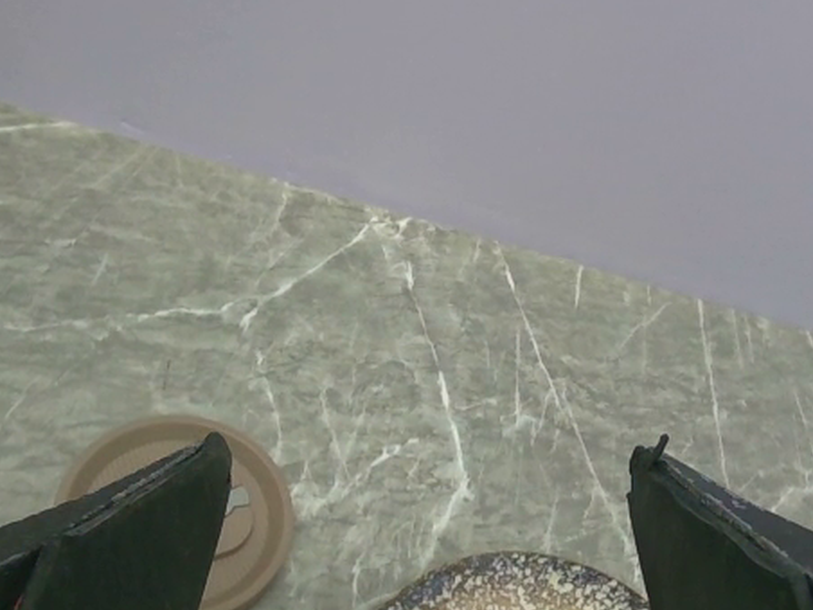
If the beige round lid seen at (x=254, y=540) were pushed a little toward the left edge of the frame, would it get farther from the centre?
a. yes
b. no
a
Quick one, camera's view: which side of the beige round lid seen at (x=254, y=540) is closer to the gripper, right or left?
a. left
b. right
b
